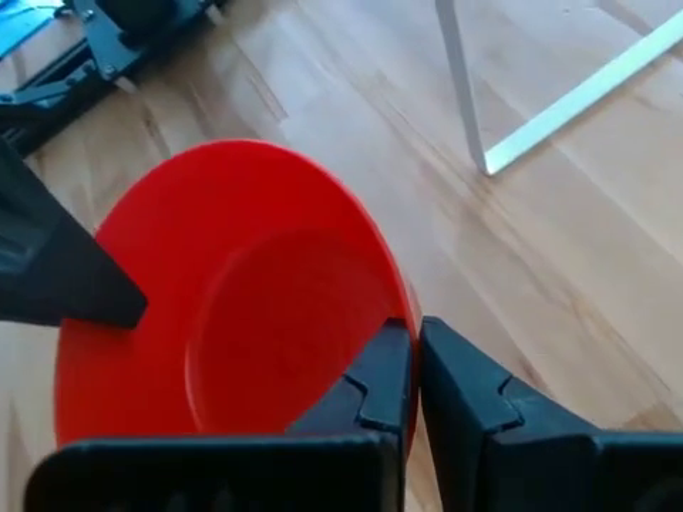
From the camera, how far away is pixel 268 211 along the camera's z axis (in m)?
0.151

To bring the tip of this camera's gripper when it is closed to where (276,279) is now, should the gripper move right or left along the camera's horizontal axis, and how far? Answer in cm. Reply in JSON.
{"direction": "left", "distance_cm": 3.9}

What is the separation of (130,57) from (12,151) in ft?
1.133

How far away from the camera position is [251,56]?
0.406 metres

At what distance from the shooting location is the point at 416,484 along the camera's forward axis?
232 mm

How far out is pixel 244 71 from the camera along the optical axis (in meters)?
0.401

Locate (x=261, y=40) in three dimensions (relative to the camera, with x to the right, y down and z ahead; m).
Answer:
(-0.069, -0.188, 0.408)

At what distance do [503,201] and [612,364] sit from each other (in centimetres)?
10.7

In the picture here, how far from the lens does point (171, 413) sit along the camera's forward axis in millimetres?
162

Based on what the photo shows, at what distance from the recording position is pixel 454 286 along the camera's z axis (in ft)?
0.860

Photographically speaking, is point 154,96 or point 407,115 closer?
point 407,115

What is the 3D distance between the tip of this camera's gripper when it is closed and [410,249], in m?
0.176

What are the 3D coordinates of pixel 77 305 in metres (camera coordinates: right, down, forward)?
(-0.080, 0.015, 0.146)

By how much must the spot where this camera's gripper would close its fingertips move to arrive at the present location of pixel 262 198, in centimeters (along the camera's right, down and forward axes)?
(-4.3, -3.7, 4.0)

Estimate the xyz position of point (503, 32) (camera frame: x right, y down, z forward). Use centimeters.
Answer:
(11.2, -15.6, 31.4)

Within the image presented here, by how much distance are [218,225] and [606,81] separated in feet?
0.820

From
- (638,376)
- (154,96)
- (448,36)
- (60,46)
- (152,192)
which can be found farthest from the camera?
(60,46)

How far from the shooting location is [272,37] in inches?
15.90

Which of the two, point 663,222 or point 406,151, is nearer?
point 663,222

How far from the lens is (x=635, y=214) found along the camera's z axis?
0.237m

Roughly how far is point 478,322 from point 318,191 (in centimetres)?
15.0

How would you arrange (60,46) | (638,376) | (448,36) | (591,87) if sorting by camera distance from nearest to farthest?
(448,36)
(638,376)
(591,87)
(60,46)

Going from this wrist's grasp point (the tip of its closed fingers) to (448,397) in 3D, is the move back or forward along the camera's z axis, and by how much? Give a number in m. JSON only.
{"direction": "back", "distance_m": 0.033}

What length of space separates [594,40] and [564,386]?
21.8cm

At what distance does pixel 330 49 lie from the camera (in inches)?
14.62

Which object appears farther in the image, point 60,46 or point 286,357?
point 60,46

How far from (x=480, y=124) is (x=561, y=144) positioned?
0.172ft
